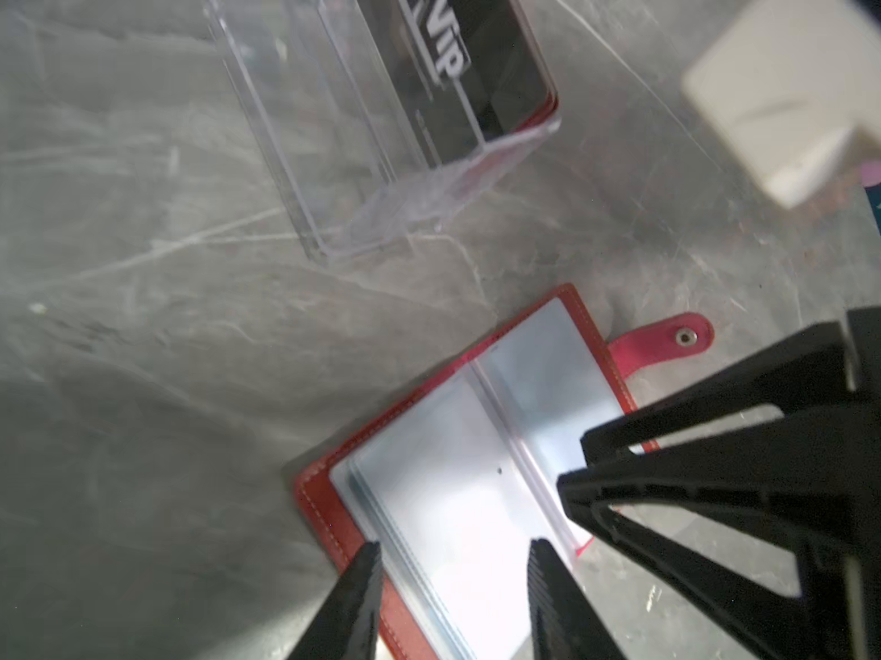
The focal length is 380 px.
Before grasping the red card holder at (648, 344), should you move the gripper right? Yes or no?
Yes.
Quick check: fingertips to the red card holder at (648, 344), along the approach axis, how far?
Approximately 114 millimetres.
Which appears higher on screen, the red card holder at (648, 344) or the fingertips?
The red card holder at (648, 344).
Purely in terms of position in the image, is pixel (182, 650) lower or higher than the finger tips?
Lower.
